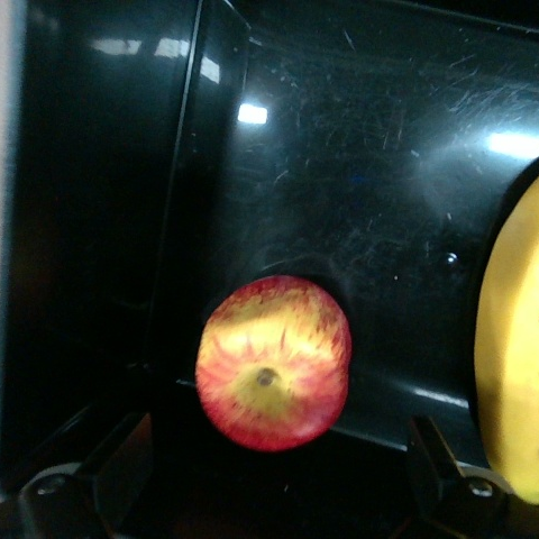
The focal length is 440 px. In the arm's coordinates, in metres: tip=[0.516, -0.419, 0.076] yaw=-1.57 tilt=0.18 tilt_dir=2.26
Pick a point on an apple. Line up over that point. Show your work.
Apple: pixel (273, 362)
Where the gripper would land: (284, 424)
Offset right in the picture ~ -0.004 m
Offset up in the picture ~ 0.027 m
Picture right, in the arm's axes = (cos(yaw), sin(yaw)) = (cos(-1.57), sin(-1.57)) = (0.001, -1.000)
Picture up, in the arm's axes = (-sin(yaw), cos(yaw)) = (1.000, 0.001)
Move = offset right * picture right + offset up * picture up = -0.004 * (0.001, -1.000) + 0.027 * (1.000, 0.001) = (0.027, 0.004) m
New position = tip + move = (0.516, -0.419) + (0.027, 0.004) = (0.543, -0.415) m
Distance to move = sqrt(0.027**2 + 0.004**2) = 0.027 m
Lined up before moving (within 0.02 m)? 0.027 >= 0.02, so no
